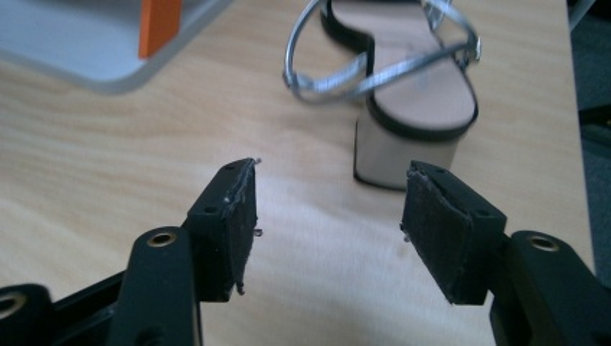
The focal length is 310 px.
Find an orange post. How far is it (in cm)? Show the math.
Pixel: (160, 16)
Edge pixels: (140, 28), (177, 30)
Size in the image = √((177 − 140)² + (30 − 28)²) = 37 px
Real size ≈ 2.7 cm
Depth = focal length × real size ÷ size in the image = 310 × 2.7 ÷ 37 = 22.6 cm
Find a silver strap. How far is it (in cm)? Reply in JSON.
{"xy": [323, 87], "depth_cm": 19.8}
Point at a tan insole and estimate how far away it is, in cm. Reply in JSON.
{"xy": [427, 100], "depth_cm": 15.8}
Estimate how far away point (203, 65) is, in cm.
23.6
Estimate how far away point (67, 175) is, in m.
0.18
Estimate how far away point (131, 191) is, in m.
0.17
